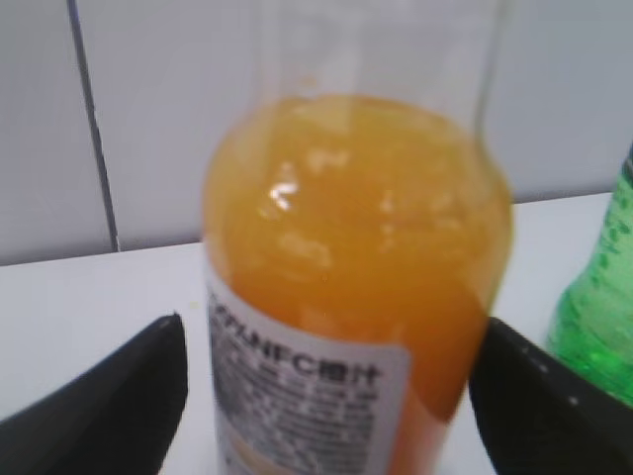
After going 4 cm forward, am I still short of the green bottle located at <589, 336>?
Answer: Yes.
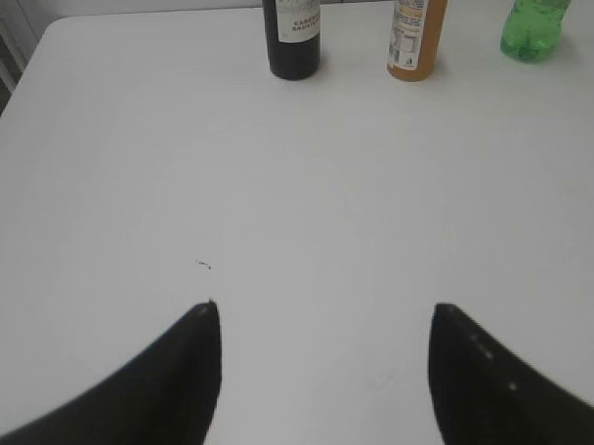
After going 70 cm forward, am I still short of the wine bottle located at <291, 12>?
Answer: No.
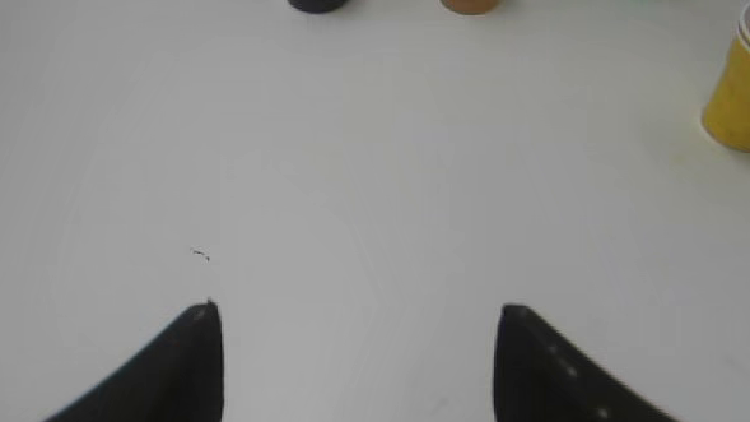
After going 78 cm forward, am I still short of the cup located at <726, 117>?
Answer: No.
